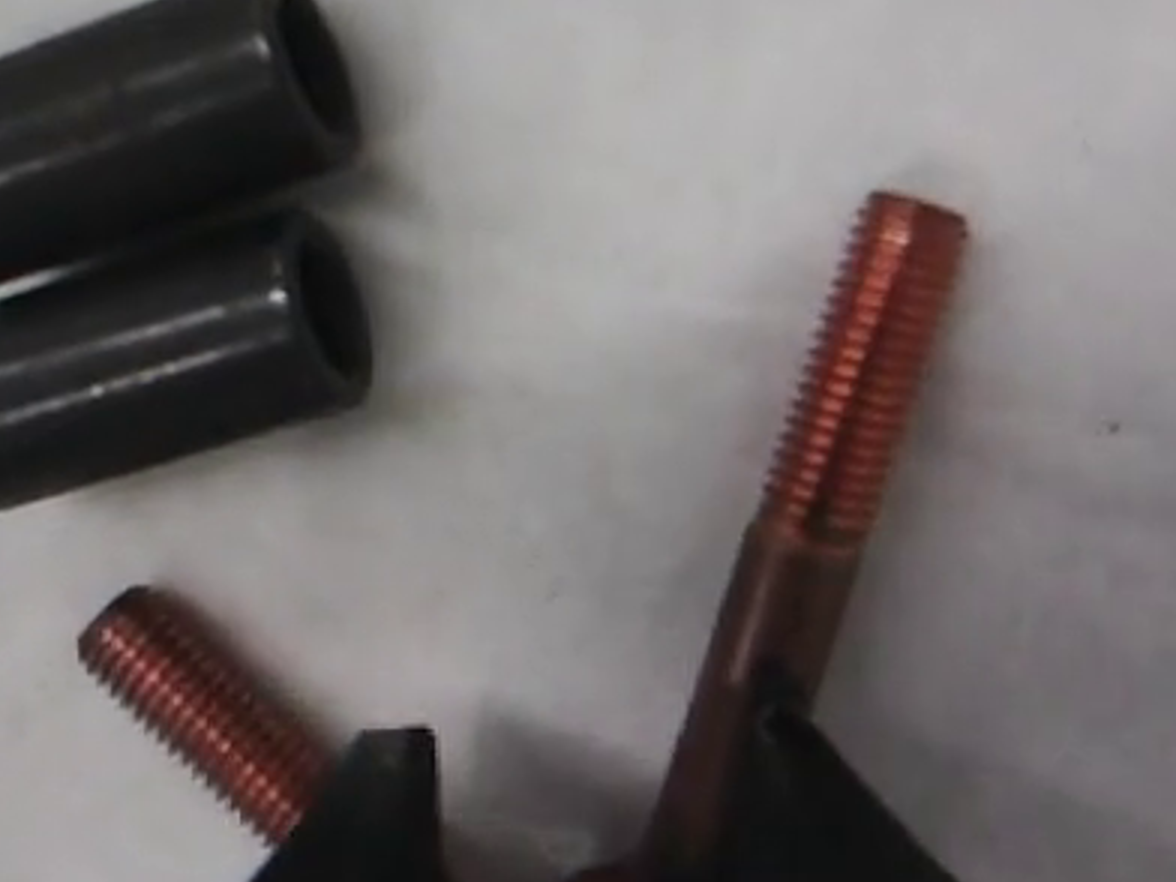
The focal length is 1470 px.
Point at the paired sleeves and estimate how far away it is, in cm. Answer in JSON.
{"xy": [142, 361], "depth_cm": 11.8}
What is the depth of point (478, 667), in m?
0.14
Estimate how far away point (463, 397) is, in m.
0.13
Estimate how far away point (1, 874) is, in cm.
15.1
